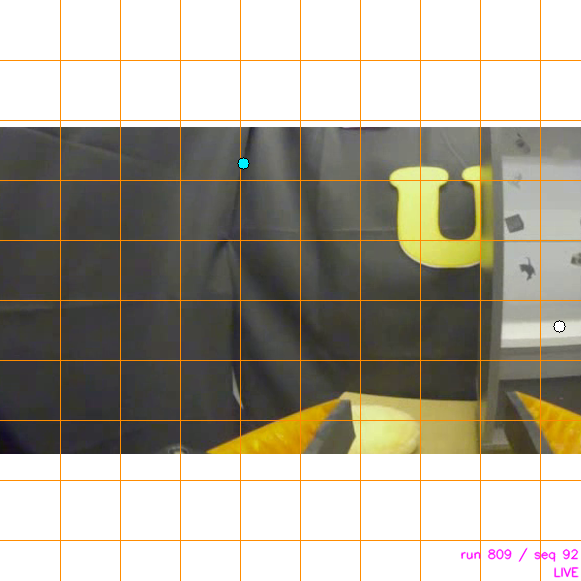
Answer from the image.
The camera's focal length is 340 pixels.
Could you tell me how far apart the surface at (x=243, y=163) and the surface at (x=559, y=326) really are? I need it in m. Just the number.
1.030
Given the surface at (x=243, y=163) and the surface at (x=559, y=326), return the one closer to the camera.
surface at (x=559, y=326)
